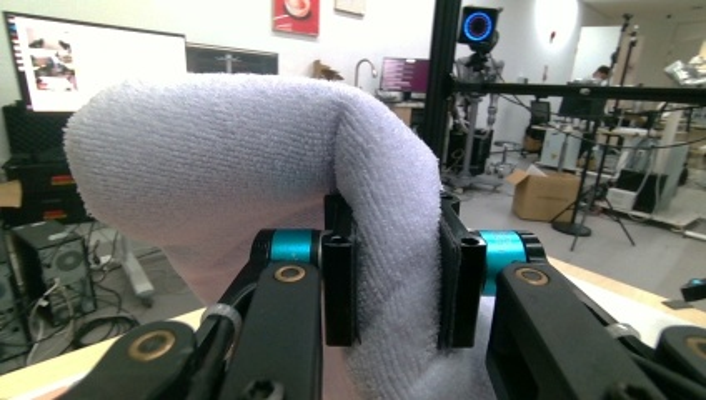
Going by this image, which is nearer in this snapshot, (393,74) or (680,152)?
(680,152)

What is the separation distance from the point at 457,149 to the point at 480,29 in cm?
280.8

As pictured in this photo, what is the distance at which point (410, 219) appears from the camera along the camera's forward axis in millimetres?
86

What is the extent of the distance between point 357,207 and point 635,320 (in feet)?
2.13

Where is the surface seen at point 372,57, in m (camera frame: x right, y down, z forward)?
(0.209, -1.586, 4.022)

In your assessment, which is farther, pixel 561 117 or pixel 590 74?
pixel 590 74

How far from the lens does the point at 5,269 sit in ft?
3.89

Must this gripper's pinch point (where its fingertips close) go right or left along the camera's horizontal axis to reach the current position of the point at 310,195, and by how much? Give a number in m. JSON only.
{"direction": "left", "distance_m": 0.021}

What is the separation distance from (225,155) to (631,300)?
735 mm

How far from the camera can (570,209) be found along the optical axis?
281.4 centimetres

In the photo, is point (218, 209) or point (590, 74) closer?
point (218, 209)

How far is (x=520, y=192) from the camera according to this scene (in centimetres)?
295.9

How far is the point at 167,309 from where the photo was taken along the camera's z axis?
5.075 feet

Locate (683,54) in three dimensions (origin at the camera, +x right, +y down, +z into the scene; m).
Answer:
(3.815, -1.684, 4.156)

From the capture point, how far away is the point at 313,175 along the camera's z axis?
9.4 centimetres

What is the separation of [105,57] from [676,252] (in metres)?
3.47

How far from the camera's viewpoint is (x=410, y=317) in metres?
0.08

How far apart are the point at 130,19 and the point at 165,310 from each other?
210.8cm

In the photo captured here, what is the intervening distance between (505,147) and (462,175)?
43.56 inches

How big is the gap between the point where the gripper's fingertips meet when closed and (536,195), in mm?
3111

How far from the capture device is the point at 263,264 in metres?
0.08

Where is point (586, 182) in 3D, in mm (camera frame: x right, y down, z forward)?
(1974, -147, 3035)

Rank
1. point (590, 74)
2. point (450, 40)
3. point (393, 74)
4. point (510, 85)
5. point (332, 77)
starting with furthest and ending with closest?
1. point (590, 74)
2. point (393, 74)
3. point (332, 77)
4. point (450, 40)
5. point (510, 85)

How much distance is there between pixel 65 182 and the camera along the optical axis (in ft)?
7.53

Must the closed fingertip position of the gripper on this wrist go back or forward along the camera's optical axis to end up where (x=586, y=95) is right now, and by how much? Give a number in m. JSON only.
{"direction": "forward", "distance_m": 1.046}

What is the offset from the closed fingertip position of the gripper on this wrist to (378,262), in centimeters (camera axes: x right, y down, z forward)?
(-0.4, 0.7, -3.1)

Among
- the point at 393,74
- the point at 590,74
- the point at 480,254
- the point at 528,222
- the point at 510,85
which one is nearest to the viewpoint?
the point at 480,254
